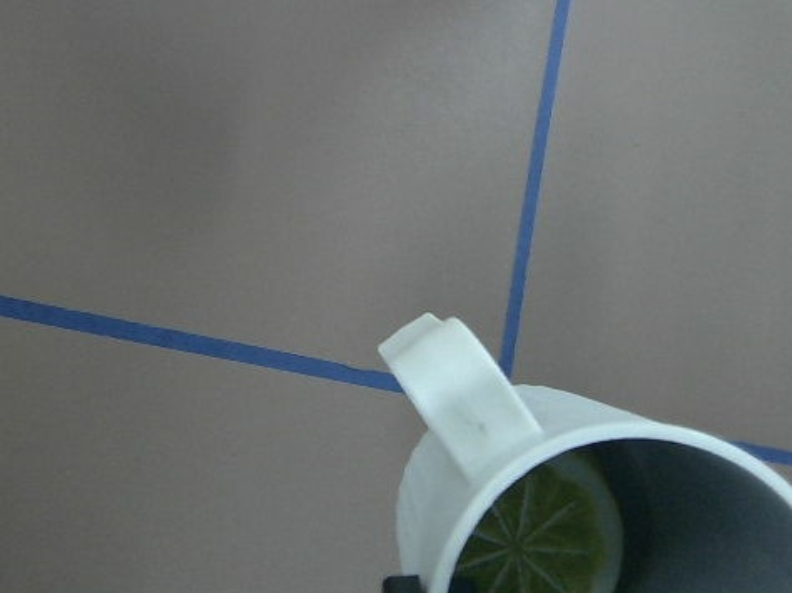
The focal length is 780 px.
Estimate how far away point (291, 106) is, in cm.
45.2
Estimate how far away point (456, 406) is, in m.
0.184
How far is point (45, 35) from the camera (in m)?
0.411
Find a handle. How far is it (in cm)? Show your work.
Position in the image: (450, 376)
Edge pixels: (412, 323), (501, 452)
Size in the image = sqrt((501 - 412)^2 + (452 - 323)^2) = 157 px
Physical size ≈ 3.9 cm
Depth = focal length * physical size / size in the image = 780 * 3.9 / 157 = 19.4 cm
